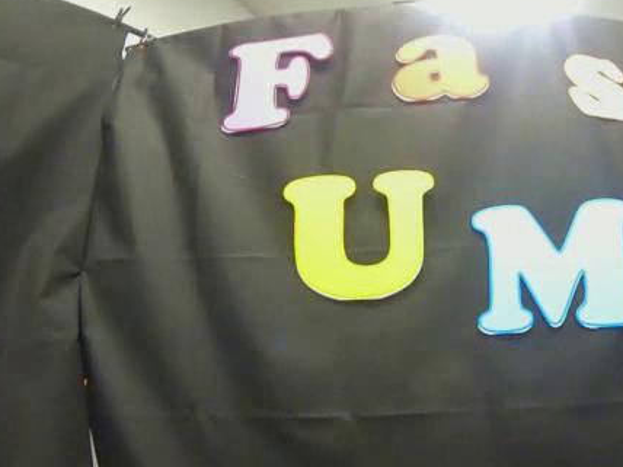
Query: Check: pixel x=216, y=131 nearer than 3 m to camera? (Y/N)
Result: Y
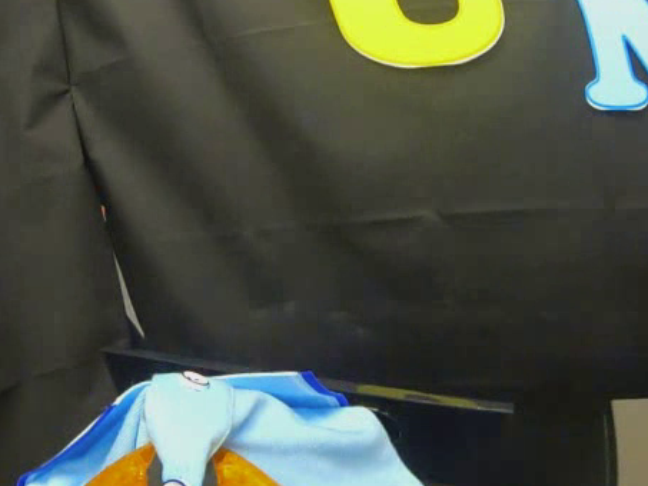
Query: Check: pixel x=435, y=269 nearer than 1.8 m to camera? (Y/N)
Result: Y
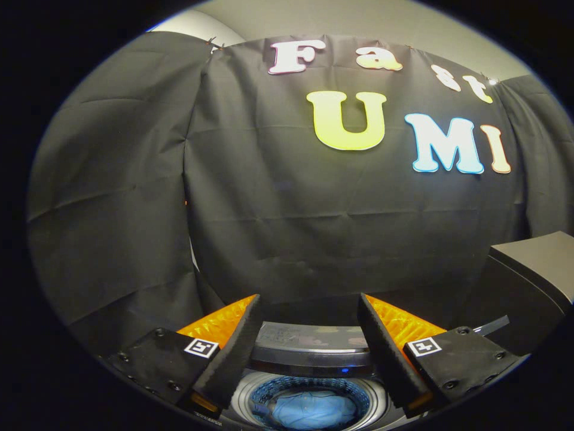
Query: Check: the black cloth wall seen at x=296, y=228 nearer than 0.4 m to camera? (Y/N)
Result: N
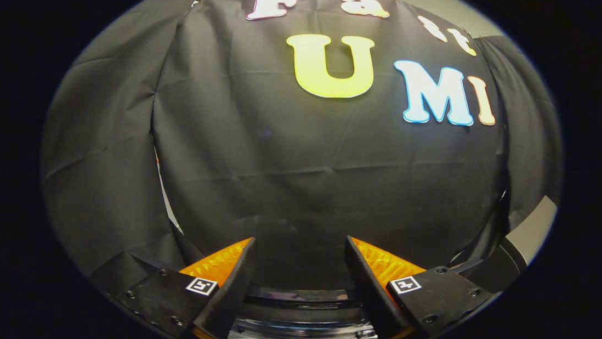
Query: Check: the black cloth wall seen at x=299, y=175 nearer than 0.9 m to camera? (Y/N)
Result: Y
